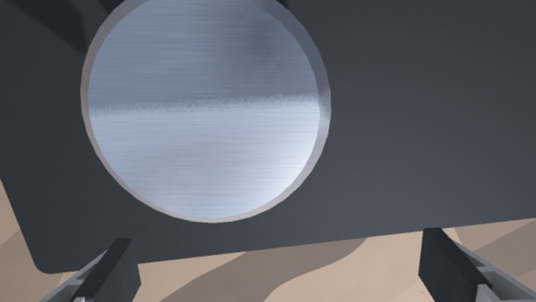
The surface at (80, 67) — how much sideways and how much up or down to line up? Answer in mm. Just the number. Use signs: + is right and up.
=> (-113, 55)
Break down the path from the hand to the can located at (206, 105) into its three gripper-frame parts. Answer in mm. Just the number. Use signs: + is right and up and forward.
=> (-21, 53, -5)
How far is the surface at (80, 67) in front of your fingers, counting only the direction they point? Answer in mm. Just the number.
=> 104
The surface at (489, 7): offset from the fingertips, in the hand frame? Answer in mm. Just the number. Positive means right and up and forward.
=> (120, 88, 108)
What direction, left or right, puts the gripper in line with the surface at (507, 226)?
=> right
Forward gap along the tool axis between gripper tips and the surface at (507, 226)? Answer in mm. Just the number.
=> 113
